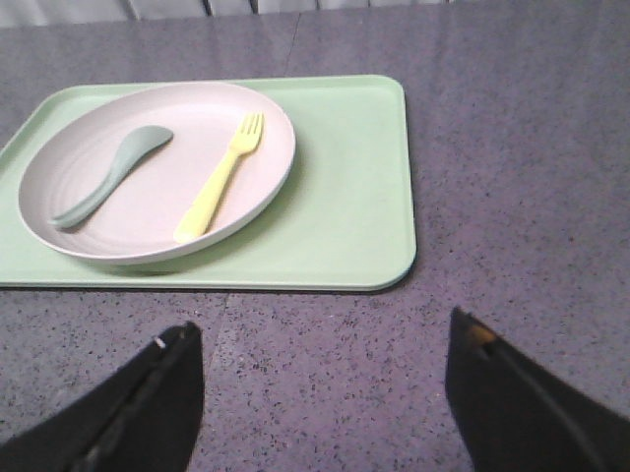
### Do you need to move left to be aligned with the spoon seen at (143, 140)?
yes

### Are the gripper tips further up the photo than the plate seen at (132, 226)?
no

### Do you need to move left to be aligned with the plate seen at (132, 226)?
yes

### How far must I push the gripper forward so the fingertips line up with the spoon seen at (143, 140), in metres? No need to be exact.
about 0.34 m

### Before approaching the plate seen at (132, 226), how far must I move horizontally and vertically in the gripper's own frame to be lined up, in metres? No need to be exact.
left by 0.15 m; down by 0.07 m

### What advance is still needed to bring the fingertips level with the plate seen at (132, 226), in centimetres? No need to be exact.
about 26 cm

